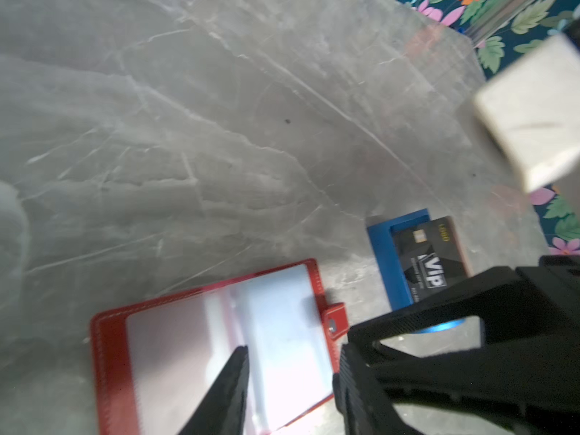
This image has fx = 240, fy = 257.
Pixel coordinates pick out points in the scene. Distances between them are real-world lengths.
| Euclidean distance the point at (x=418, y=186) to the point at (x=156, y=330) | 32.2 centimetres |
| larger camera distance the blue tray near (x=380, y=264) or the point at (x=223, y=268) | the blue tray near (x=380, y=264) |
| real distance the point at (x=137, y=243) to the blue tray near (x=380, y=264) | 21.3 centimetres |
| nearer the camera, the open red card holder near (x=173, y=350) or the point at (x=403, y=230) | the open red card holder near (x=173, y=350) |
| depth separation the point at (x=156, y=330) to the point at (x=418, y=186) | 16.4 centimetres |
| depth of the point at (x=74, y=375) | 13.5 centimetres |
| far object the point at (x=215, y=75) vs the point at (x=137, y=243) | the point at (x=215, y=75) |
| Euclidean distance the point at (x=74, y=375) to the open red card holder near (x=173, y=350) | 4.8 centimetres |
